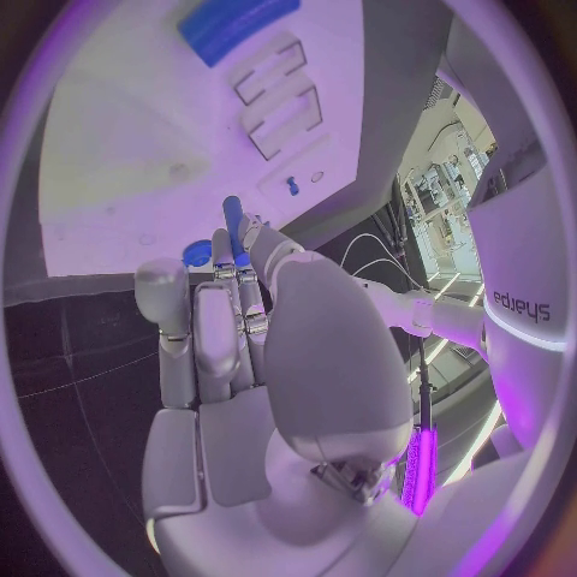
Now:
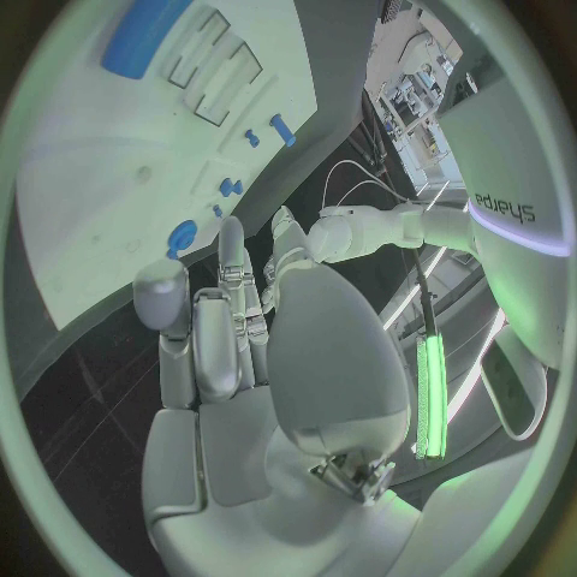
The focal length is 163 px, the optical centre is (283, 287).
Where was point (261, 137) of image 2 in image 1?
[301, 188]
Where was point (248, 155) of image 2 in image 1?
[283, 201]
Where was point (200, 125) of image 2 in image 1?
[249, 151]
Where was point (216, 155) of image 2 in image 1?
[255, 189]
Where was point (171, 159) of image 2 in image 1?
[211, 171]
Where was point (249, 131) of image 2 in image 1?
[291, 178]
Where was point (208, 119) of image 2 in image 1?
[259, 149]
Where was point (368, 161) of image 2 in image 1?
[388, 241]
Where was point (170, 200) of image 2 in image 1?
[197, 212]
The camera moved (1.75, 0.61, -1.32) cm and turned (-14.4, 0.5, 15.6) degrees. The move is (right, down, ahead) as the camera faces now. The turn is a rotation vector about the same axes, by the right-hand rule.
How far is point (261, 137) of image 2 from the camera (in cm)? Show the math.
Match in image 1: (301, 188)
Lens distortion: too large to triangulate
Depth by eye ≈ 22.0 cm
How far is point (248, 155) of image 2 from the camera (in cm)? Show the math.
Match in image 1: (283, 201)
Lens distortion: too large to triangulate
Depth by eye ≈ 23.8 cm
